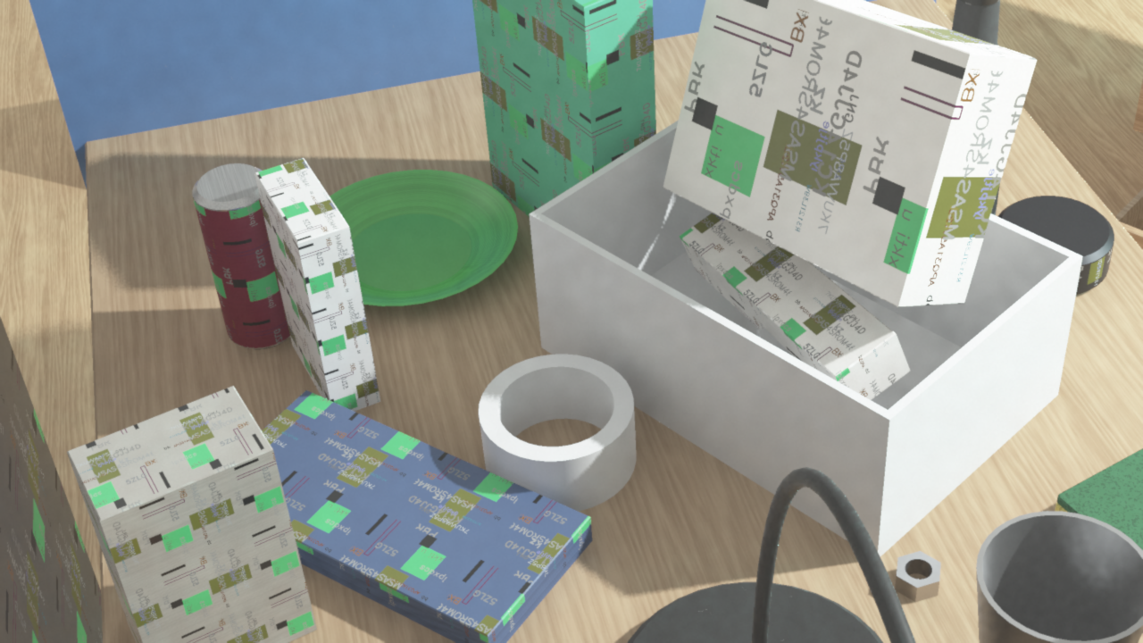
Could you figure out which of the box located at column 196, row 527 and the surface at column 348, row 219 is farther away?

The surface at column 348, row 219 is farther.

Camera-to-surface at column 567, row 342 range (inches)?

Somewhere near 46.3in.

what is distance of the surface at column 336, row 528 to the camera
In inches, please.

41.4in or so.

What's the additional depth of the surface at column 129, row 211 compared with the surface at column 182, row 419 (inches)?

The surface at column 129, row 211 sits 16.7in further back.

